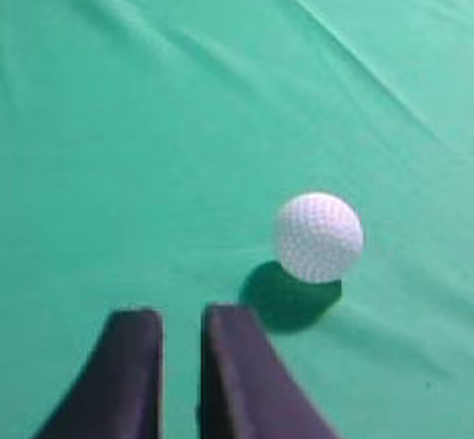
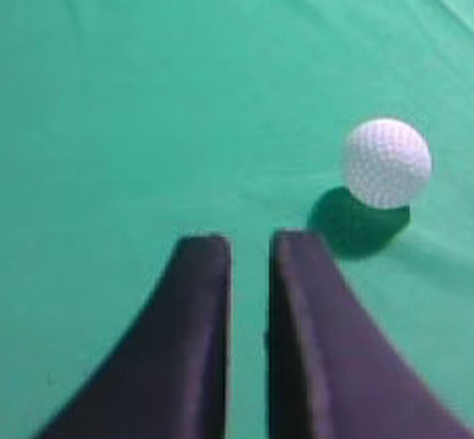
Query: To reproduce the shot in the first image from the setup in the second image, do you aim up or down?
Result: up
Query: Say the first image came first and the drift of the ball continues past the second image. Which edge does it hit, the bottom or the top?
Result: the top
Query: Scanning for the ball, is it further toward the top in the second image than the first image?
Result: yes
